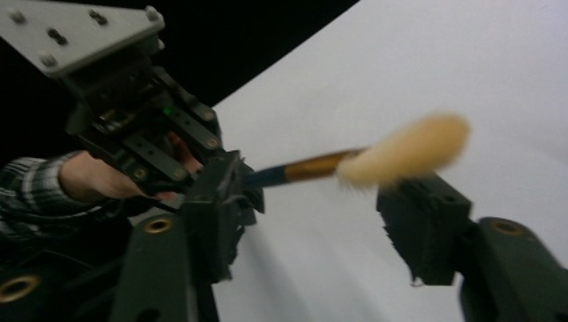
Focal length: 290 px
- Estimate the distance from the camera to pixel (549,42). In cm, please.
- 26.4 cm
- Say the depth of pixel (332,192). In cm, please.
- 27.3 cm
- Which is nearest the camera out of pixel (263,293) and pixel (532,187)?
- pixel (532,187)
